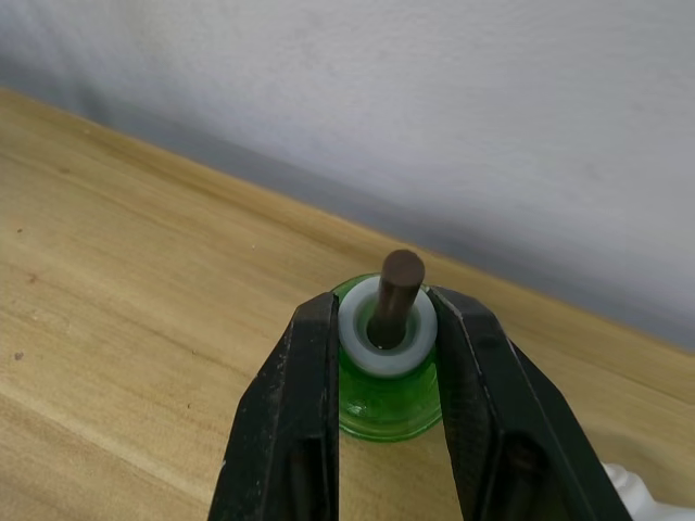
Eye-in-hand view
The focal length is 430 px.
Question: The green liquid bottle at (388,375): more than 4 cm from the lens or not?
Answer: yes

Question: Tell me how far into the scene the spot at pixel (648,368) sits, measured from the camera. Use cm. No need to be exact.
Answer: 14

Question: Which one is more in the foreground, the spot at pixel (501,20) or the spot at pixel (485,140)?
Answer: spot at pixel (501,20)

Question: Please tell me the depth of the spot at pixel (421,394) as seen from the camera. Use cm. No need to be exact.
Answer: 10

Question: Which is farther out, the spot at pixel (131,187) or the spot at pixel (380,301)?
Answer: spot at pixel (131,187)

Question: In this picture, how far from the camera is the spot at pixel (611,154) (cm)? No need to be exact.
Answer: 16

